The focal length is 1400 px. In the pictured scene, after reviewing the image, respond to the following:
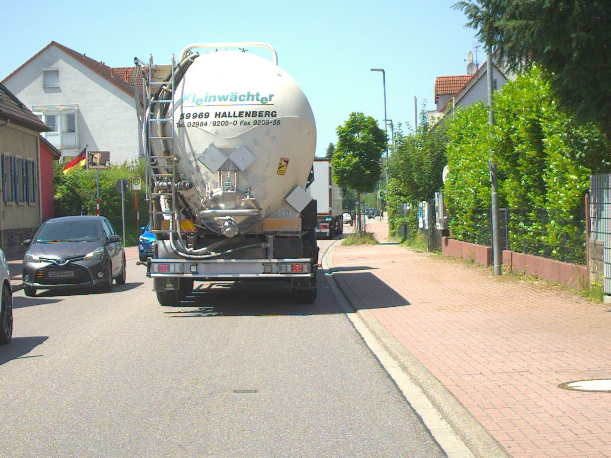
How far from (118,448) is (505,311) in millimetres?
10754

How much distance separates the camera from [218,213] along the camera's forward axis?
61.6 ft

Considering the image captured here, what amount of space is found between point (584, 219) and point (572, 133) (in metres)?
2.43

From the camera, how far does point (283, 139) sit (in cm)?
1927

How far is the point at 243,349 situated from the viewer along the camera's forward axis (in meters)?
15.1

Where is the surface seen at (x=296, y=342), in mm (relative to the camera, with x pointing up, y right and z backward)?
(-1271, -96, -15694)

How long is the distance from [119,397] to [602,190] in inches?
449

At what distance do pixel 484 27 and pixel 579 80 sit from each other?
1.71 m

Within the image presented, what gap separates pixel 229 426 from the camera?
9.74 m

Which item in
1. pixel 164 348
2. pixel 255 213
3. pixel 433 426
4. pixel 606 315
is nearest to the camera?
pixel 433 426

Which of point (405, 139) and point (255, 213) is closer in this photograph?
point (255, 213)

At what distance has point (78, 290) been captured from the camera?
2707 cm

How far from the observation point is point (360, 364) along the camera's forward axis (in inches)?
528

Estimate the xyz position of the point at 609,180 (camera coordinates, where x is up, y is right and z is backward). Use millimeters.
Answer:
(670, 4230, -19491)

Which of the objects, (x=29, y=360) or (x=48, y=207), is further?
(x=48, y=207)

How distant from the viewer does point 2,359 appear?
1483cm

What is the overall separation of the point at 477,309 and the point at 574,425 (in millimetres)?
9946

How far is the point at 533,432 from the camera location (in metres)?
9.02

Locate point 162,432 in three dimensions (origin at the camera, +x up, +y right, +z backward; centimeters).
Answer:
(-138, -98, -950)

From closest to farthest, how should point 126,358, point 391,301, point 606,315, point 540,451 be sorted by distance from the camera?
point 540,451 < point 126,358 < point 606,315 < point 391,301

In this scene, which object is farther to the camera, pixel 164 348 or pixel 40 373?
pixel 164 348

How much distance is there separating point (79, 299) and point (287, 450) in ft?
56.4

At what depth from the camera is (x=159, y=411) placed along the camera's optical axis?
34.1 ft
